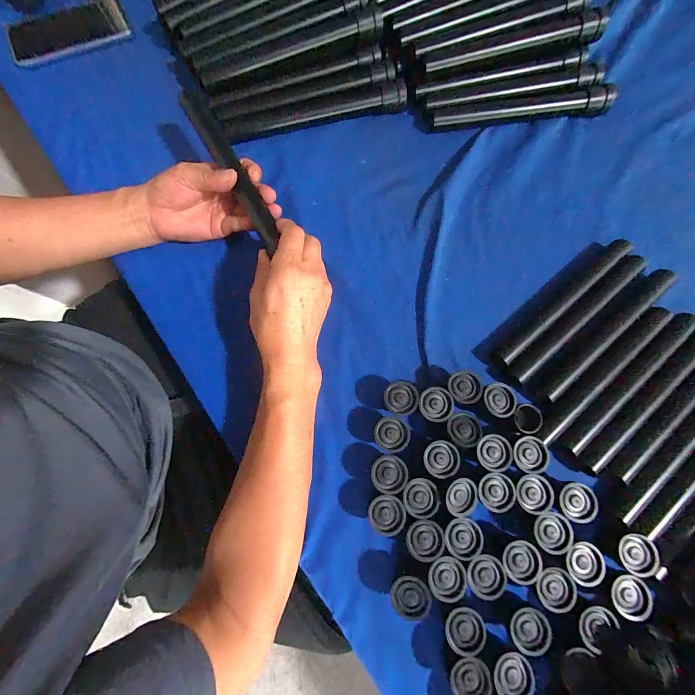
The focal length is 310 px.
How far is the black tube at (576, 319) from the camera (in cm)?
36.2
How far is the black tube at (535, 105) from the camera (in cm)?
42.5
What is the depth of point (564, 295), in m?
0.36
